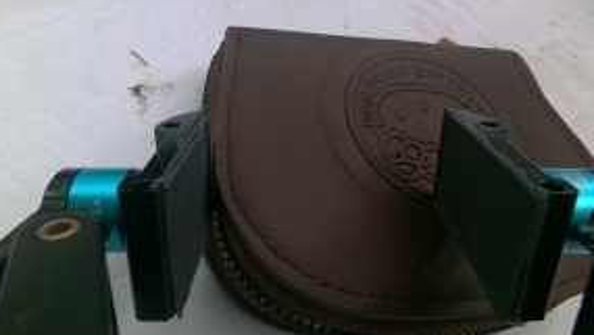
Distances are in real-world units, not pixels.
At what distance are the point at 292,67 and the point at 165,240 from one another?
2.27 inches

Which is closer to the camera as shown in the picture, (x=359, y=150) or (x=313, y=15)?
(x=359, y=150)

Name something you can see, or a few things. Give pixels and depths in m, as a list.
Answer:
- brown leather pouch (376, 194): 0.095 m

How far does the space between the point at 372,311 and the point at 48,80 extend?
112mm

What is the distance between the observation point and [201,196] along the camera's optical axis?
8.4 cm

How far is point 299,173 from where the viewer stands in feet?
0.30

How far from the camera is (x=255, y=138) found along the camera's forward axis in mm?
95

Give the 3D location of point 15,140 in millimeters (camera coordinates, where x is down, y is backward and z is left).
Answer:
(-7, -119, 76)

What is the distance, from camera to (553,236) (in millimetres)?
67

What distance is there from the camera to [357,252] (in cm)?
8.8

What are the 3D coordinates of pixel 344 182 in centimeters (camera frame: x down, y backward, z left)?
(0.3, -9.4, -1.0)

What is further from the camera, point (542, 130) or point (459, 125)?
point (542, 130)

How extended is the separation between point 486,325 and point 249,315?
2.08 inches

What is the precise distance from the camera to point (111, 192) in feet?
0.24

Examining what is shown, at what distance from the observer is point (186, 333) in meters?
0.10

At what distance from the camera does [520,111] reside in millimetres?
129

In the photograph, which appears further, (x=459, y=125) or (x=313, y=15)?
(x=313, y=15)

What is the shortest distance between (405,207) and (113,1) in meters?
0.12
